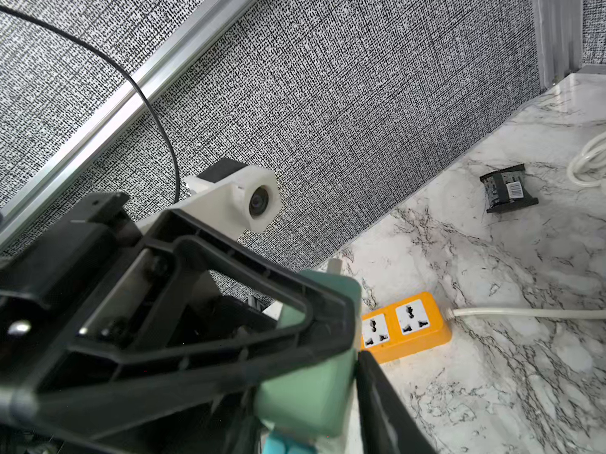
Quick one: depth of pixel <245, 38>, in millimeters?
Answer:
371 millimeters.
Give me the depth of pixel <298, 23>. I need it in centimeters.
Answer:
37.4 centimeters.
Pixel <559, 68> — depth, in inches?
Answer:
17.7 inches.
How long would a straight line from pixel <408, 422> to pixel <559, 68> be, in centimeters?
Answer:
66.7 centimeters.
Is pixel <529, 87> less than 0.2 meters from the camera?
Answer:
Nope.
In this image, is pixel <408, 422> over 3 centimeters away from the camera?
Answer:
Yep.
